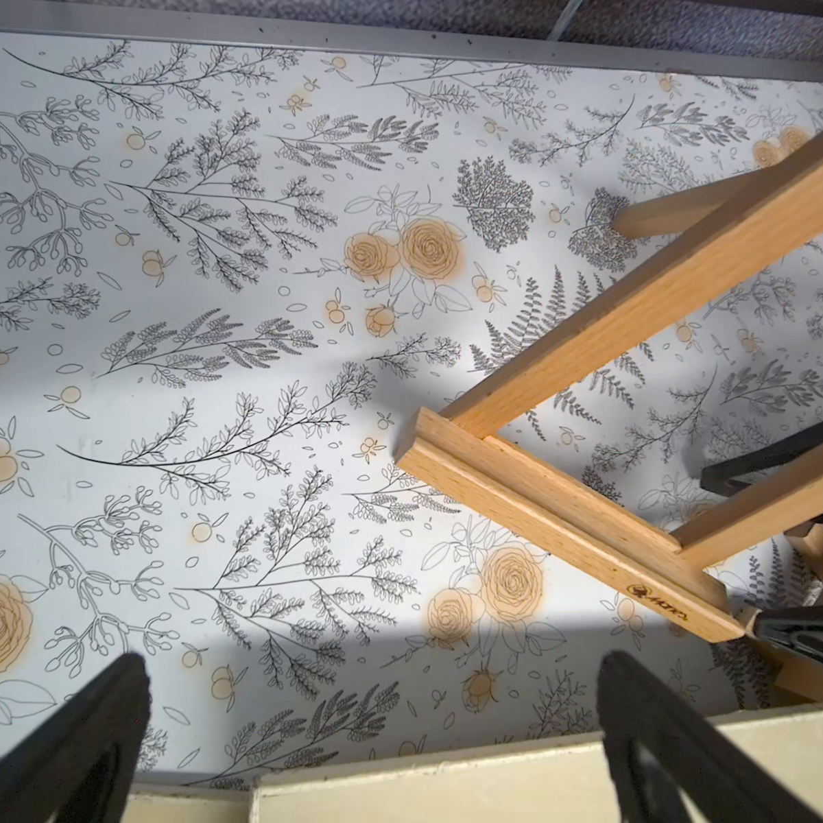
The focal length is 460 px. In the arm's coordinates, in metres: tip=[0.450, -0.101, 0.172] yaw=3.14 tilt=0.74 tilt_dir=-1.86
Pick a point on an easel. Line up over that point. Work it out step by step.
Easel: pixel (593, 513)
Where the gripper would land: (296, 585)
Gap right in the image: about 0.138 m
Gap up in the image: about 0.032 m
Image right, in the arm's axes = (cos(yaw), sin(yaw)) = (cos(3.14), sin(3.14)) = (-1.000, 0.002)
Image up, in the arm's axes = (-sin(yaw), cos(yaw)) = (-0.002, -1.000)
Move = gap right * image right + gap up * image up = 0.138 * (-1.000, 0.002) + 0.032 * (-0.002, -1.000) = (-0.138, -0.032) m
Goal = tip + move = (0.450, -0.101) + (-0.138, -0.032) = (0.312, -0.133) m
Distance to move = sqrt((-0.138)^2 + (-0.032)^2) = 0.142 m
Lined up to begin with (within 0.02 m)? 0.142 >= 0.02, so no
